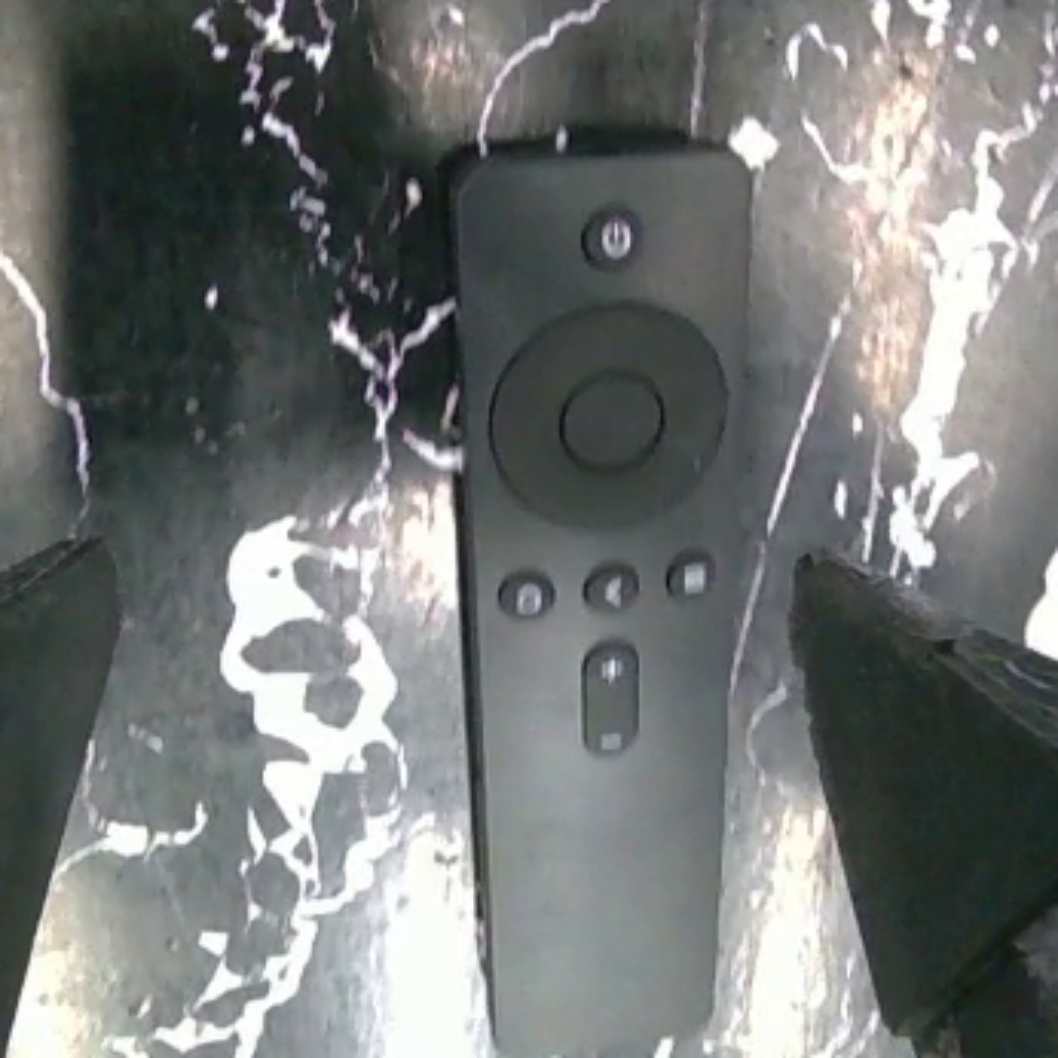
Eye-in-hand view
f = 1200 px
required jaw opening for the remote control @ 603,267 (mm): 39
